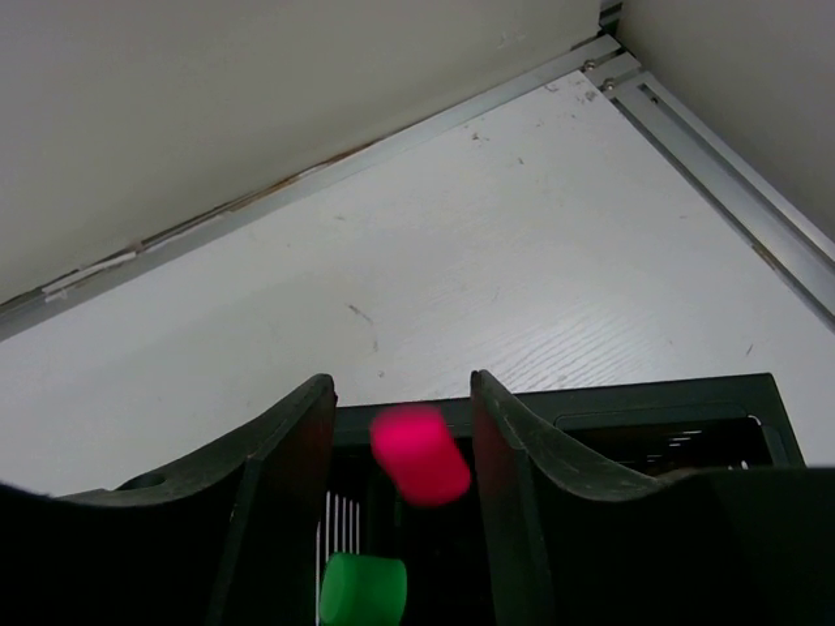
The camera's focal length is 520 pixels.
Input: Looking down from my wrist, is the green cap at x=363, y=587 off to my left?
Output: yes
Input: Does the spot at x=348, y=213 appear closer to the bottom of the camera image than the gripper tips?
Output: no
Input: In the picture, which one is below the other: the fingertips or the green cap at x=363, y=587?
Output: the green cap at x=363, y=587
